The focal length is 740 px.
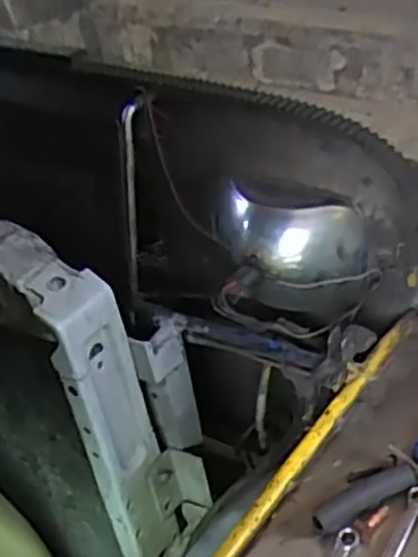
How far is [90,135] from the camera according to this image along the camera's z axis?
2.803ft

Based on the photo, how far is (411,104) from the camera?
246.0 centimetres

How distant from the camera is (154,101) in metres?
0.800

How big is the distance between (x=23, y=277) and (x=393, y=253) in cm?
36.0

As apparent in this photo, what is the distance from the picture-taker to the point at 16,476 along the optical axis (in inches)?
38.74

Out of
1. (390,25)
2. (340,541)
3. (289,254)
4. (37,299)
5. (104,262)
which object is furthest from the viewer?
(390,25)

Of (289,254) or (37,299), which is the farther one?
(289,254)

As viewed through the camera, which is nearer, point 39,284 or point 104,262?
point 39,284

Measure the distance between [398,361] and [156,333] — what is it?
10.55 inches

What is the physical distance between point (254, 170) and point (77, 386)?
28.5cm

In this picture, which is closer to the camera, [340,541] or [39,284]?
[340,541]

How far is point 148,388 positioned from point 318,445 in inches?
10.02

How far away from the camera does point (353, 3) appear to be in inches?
108.96

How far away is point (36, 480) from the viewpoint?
94.9 centimetres

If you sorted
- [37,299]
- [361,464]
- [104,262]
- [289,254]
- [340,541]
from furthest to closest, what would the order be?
1. [104,262]
2. [289,254]
3. [37,299]
4. [361,464]
5. [340,541]

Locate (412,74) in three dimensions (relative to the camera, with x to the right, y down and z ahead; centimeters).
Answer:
(64.6, -63.5, 242.8)

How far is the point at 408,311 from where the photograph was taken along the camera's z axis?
2.577ft

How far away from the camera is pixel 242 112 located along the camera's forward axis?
2.505 feet

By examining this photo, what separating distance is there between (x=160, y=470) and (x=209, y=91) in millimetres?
414

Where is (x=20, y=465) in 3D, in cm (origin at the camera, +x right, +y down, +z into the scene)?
(-23.8, 23.8, 95.5)

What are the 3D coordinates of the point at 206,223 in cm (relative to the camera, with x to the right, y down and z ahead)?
(0.0, -5.8, 85.8)

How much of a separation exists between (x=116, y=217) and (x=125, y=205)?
1.10 inches

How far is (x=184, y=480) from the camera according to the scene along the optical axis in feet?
2.893
